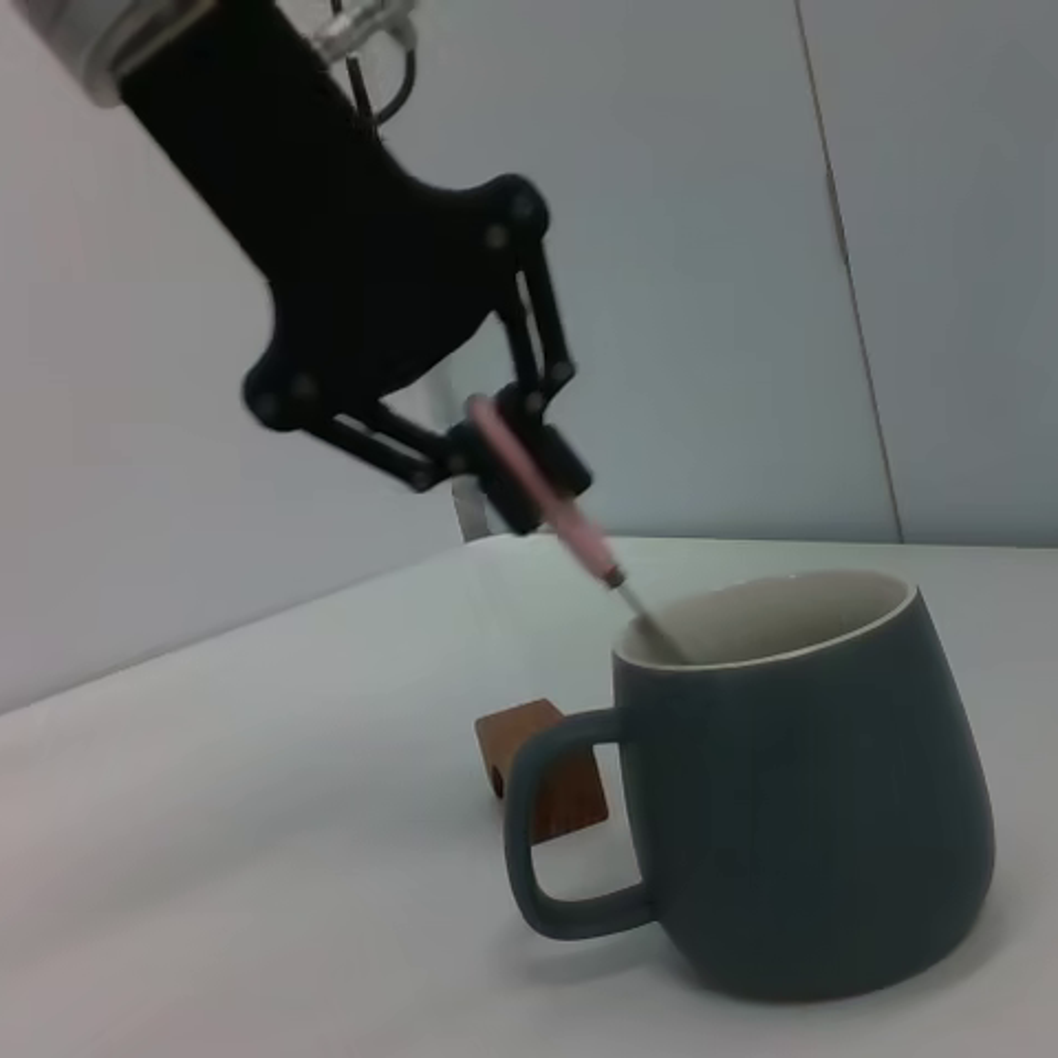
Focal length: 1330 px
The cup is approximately 12.1 cm in width.
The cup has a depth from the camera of 31.1 cm.
